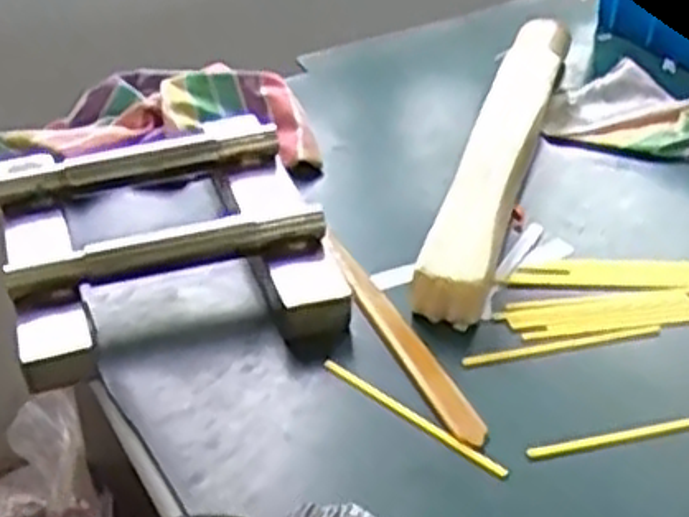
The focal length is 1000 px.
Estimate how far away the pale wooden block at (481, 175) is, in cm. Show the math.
Endpoints: (540, 18), (438, 322)
Real size ~ 21.0 cm
Size in pixels = sqrt((540 - 438)**2 + (322 - 18)**2) = 321 px
Distance from the camera = focal length * real size / size in pixels = 1000 * 21.0 / 321 = 65.4 cm
